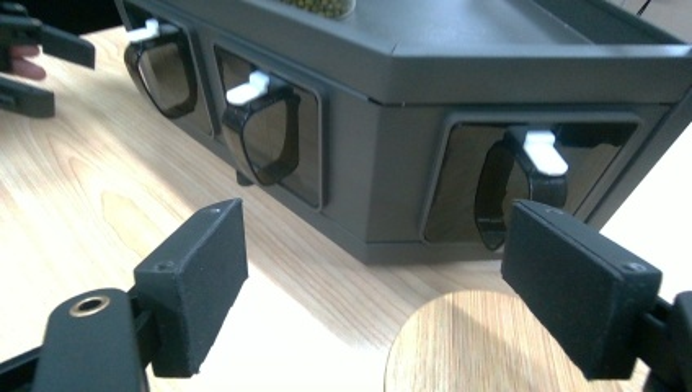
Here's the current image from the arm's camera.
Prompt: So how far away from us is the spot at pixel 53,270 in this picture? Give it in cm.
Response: 22.7 cm

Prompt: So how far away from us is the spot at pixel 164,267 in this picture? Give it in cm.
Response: 6.5 cm

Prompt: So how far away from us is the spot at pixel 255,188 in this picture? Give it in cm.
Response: 28.7 cm

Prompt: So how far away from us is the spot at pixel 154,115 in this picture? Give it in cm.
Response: 36.8 cm

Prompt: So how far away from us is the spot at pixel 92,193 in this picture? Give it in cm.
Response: 27.9 cm

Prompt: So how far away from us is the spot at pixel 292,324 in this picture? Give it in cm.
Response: 20.5 cm

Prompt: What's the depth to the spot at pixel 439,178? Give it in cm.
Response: 16.7 cm

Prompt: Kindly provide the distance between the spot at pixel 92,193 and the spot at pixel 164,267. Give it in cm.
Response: 27.2 cm

